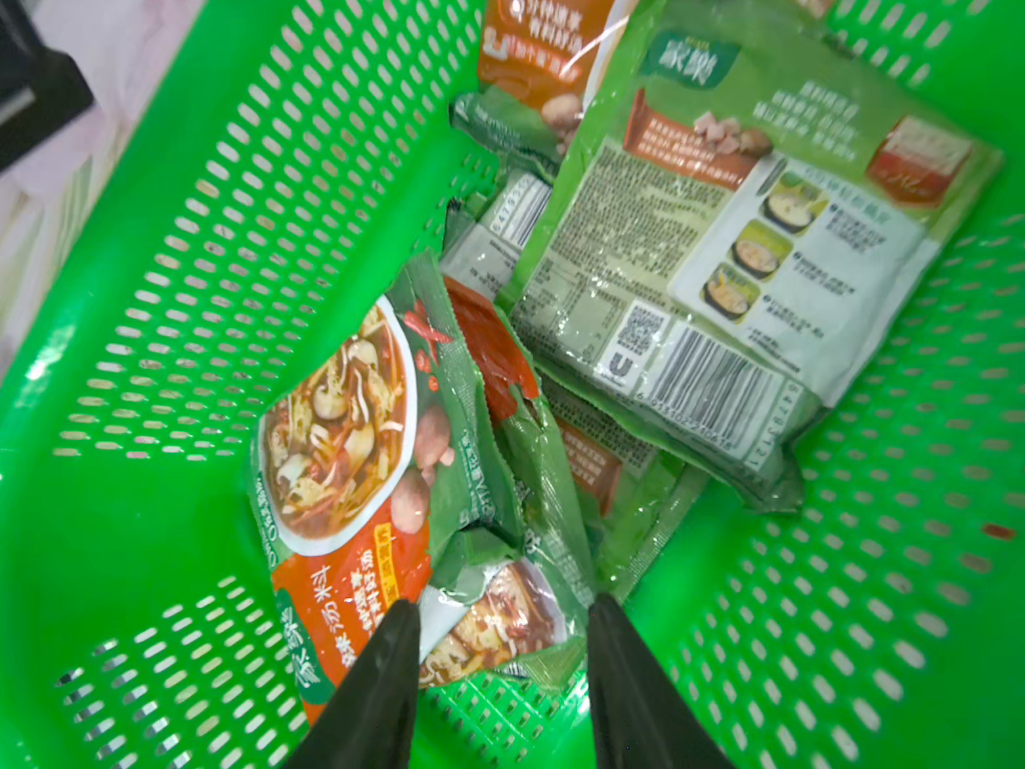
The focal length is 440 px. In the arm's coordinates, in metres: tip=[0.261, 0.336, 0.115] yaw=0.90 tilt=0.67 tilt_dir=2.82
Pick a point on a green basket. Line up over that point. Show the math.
Green basket: pixel (908, 627)
Going straight down, the gripper lands at: (540, 562)
Error right in the image ≈ 0.084 m
Error up in the image ≈ 0.000 m
Image right, in the arm's axes = (cos(yaw), sin(yaw)) = (cos(0.90), sin(0.90)) = (0.622, 0.783)
Image up, in the arm's axes = (-sin(yaw), cos(yaw)) = (-0.783, 0.622)
Move = error right · image right + error up · image up = 0.084 · (0.622, 0.783) + 0.000 · (-0.783, 0.622) = (0.052, 0.066) m
Goal = tip + move = (0.261, 0.336) + (0.052, 0.066) = (0.313, 0.402) m
Distance to move = √(0.052² + 0.066²) = 0.084 m
Lined up already (within 0.02 m)? 0.084 ≥ 0.02, so no
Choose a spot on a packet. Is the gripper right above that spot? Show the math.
Packet: pixel (763, 192)
Going straight down, the gripper lands at: (540, 562)
Error right in the image ≈ 0.077 m
Error up in the image ≈ 0.116 m
Image right, in the arm's axes = (cos(yaw), sin(yaw)) = (cos(0.90), sin(0.90)) = (0.622, 0.783)
Image up, in the arm's axes = (-sin(yaw), cos(yaw)) = (-0.783, 0.622)
Move = error right · image right + error up · image up = 0.077 · (0.622, 0.783) + 0.116 · (-0.783, 0.622) = (-0.043, 0.132) m
Goal = tip + move = (0.261, 0.336) + (-0.043, 0.132) = (0.218, 0.468) m
Distance to move = √((-0.043)² + 0.132²) = 0.139 m
Lined up (within 0.02 m)? 0.139 ≥ 0.02, so no
